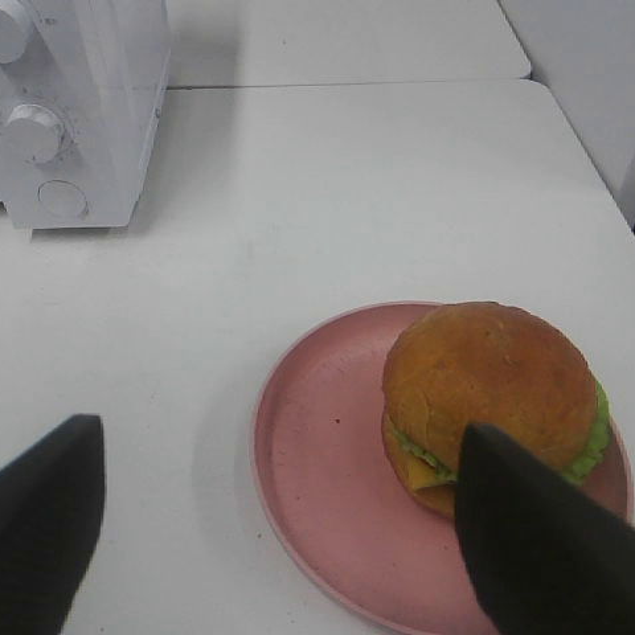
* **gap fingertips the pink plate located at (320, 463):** 264 millimetres
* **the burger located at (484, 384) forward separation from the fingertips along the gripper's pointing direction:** 128 millimetres
